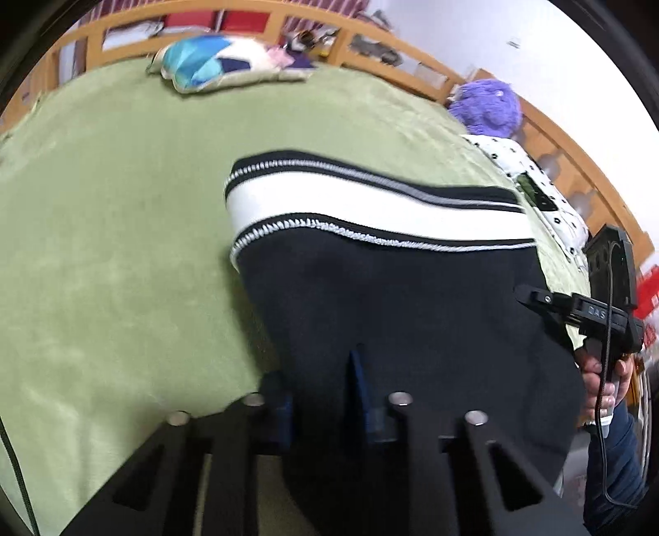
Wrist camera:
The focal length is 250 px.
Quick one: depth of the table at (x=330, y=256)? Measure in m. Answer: not in this picture
In this image, is the green blanket at (x=115, y=215) over 0.09m away from the camera? True or false? Answer: true
